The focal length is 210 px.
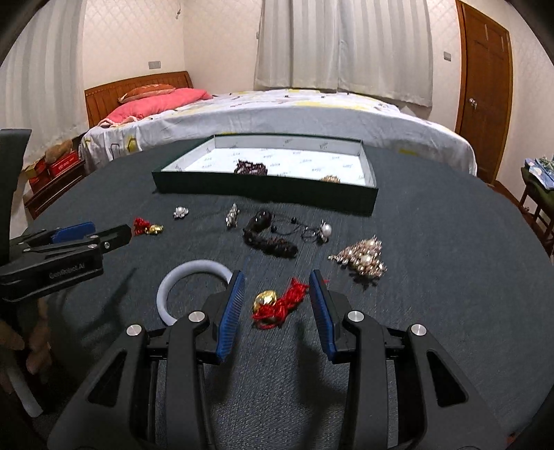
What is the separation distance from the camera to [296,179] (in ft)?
0.78

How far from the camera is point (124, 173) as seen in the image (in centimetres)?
42.1

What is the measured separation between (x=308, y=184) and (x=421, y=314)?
178mm

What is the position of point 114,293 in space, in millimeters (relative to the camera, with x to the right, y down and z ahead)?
(-158, 68, 154)

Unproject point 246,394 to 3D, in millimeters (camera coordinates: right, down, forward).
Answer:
(-19, 104, 98)

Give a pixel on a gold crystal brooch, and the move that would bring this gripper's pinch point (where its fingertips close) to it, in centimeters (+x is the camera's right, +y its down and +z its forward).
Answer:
[364, 258], offset (7.0, -0.8, 3.5)

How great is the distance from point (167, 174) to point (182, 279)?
7.36 inches

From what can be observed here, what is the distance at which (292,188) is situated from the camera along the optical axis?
0.25m

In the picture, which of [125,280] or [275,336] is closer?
[275,336]

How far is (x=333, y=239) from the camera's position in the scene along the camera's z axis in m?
0.21

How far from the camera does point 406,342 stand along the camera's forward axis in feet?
0.20

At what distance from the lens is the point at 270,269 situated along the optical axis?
0.18 m

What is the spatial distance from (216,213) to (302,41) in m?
1.98

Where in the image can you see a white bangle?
(187, 280)

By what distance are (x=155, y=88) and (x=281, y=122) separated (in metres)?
1.29

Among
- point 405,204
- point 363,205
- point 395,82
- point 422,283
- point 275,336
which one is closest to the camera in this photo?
point 275,336

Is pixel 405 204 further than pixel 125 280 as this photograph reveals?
Yes

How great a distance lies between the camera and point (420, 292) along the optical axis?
14.8 cm

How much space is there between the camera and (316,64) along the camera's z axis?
4.883 ft
